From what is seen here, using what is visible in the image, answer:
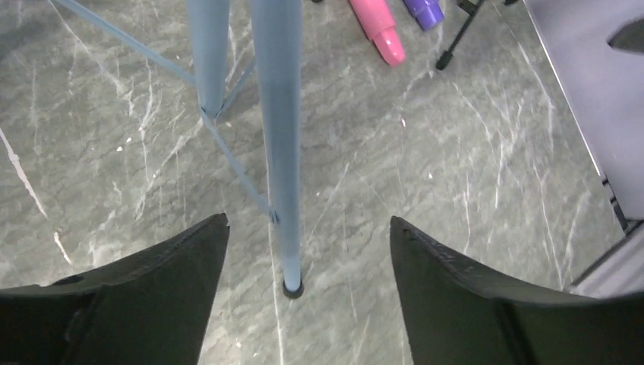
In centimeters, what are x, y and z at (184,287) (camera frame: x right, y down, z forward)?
(-4.3, 3.2, 10.2)

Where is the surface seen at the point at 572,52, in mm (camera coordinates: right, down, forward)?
(357, -187, 459)

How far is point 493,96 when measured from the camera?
41.2 centimetres

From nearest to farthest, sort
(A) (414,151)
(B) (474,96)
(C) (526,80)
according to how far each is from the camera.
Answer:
(A) (414,151) < (B) (474,96) < (C) (526,80)

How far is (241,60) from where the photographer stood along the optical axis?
12.50 inches

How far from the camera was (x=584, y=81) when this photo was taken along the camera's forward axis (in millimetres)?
455

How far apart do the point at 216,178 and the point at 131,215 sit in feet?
0.249

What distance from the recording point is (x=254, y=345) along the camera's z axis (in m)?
0.294

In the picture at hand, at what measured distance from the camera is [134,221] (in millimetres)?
275

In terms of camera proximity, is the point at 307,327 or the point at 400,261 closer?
the point at 400,261

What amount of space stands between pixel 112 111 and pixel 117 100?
0.010m

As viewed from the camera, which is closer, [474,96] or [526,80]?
[474,96]

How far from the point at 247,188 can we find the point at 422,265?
0.755 feet

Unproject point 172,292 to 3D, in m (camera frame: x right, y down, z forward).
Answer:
(-0.043, 0.031, 0.094)

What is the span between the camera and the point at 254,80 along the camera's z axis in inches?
12.58

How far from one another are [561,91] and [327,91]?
349 mm

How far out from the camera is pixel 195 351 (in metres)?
0.113

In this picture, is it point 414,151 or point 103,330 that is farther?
point 414,151

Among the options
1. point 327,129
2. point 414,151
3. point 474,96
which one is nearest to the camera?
point 327,129

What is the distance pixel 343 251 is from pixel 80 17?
31.5 cm

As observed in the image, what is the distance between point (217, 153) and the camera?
0.302m

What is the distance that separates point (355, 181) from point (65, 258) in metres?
0.260

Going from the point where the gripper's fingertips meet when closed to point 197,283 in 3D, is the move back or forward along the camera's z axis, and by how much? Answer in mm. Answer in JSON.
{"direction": "back", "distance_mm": 36}

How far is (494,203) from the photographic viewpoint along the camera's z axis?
1.294 feet

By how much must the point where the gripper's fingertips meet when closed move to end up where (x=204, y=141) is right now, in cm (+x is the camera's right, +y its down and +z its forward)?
(-10.0, -5.6, 15.0)

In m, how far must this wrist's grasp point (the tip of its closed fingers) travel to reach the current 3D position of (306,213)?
0.172

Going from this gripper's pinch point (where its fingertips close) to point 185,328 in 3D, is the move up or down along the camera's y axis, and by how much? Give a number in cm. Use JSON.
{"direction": "down", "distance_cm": 2.8}
